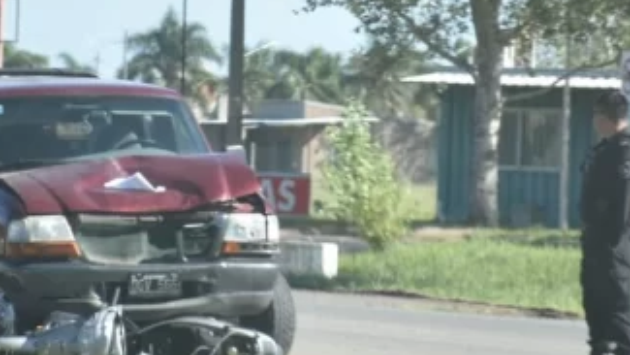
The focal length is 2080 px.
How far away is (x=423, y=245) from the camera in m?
32.4

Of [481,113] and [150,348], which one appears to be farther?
[481,113]

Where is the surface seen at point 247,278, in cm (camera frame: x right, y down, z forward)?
(-44, 65, 1352)

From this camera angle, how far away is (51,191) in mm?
13232

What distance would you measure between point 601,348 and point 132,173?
3.22 m

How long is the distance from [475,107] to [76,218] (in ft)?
90.8

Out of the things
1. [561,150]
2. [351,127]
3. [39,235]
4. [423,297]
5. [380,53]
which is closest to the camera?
[39,235]

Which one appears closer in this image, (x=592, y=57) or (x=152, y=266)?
(x=152, y=266)

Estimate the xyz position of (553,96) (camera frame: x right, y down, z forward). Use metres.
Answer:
(5.41, -1.85, 47.18)

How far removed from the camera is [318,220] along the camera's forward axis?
4455 centimetres

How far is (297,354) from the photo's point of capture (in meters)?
16.1

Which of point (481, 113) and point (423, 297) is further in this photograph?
point (481, 113)

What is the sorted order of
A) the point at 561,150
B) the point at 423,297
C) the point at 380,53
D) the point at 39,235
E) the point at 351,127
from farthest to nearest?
the point at 561,150
the point at 380,53
the point at 351,127
the point at 423,297
the point at 39,235

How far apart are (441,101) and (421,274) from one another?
2237 cm

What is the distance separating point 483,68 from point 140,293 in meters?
26.5

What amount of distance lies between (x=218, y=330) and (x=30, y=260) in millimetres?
1348

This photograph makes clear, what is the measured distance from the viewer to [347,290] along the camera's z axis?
25.2 m

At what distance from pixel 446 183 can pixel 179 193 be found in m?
35.4

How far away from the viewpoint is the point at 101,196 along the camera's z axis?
13259mm

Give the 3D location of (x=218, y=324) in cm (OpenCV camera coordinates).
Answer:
(-63, 96, 1354)

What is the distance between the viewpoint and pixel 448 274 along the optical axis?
2662 centimetres

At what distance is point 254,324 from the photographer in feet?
46.2

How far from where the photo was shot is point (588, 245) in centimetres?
1335
